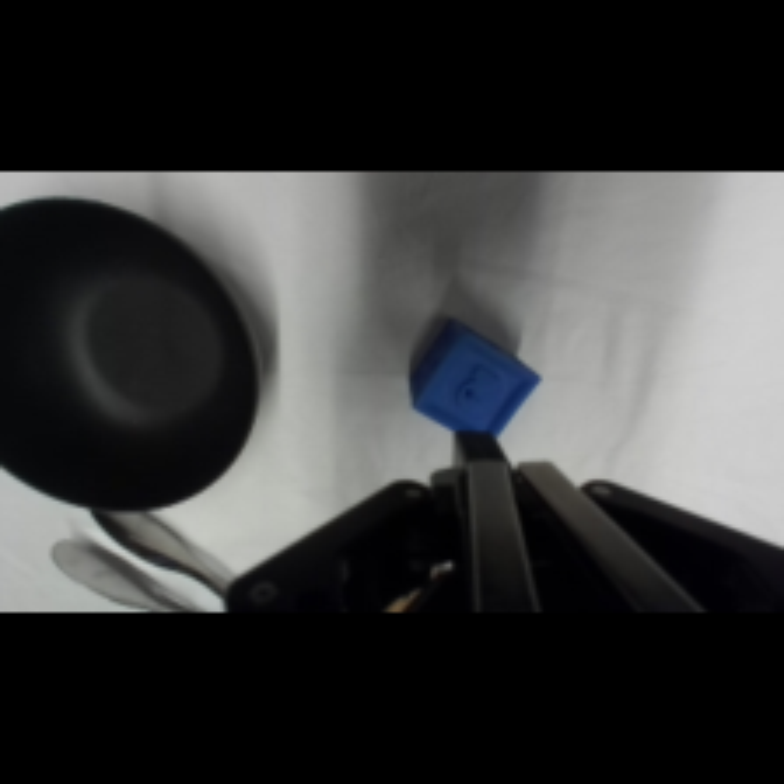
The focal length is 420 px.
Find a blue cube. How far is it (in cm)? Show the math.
Location: (474, 383)
Opposite edges: (441, 422), (493, 343)
Size in pixels = √((493 − 441)² + (422 − 343)²) = 95 px
Real size ≈ 5.6 cm
Distance = focal length × real size / size in pixels = 420 × 5.6 / 95 = 24.8 cm
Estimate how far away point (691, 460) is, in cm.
31.9
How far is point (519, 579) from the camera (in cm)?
7.4
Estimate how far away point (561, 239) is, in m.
0.271
